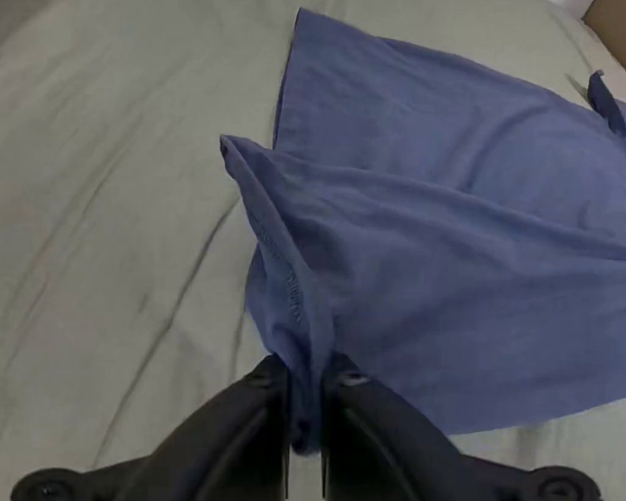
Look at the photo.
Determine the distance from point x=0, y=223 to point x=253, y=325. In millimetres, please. 179 millimetres.
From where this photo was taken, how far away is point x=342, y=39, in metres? 0.300 metres.
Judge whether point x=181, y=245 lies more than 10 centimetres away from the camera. Yes.
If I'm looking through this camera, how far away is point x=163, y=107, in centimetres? 22.4 centimetres.
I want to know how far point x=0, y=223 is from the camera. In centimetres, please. 16.2 centimetres.
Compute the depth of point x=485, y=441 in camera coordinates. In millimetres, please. 158 millimetres.
